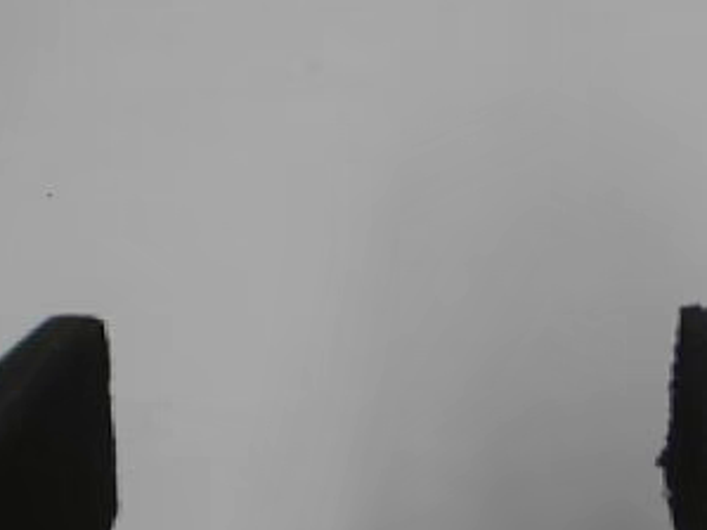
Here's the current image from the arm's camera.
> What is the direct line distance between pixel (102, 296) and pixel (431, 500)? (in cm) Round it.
approximately 13 centimetres
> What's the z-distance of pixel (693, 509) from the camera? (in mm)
approximately 115 millimetres
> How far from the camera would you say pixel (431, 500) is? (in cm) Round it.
approximately 36 centimetres
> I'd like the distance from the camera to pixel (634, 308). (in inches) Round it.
approximately 15 inches
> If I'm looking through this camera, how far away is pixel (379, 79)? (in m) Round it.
approximately 0.44 metres
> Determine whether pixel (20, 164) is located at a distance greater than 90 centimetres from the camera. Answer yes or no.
no
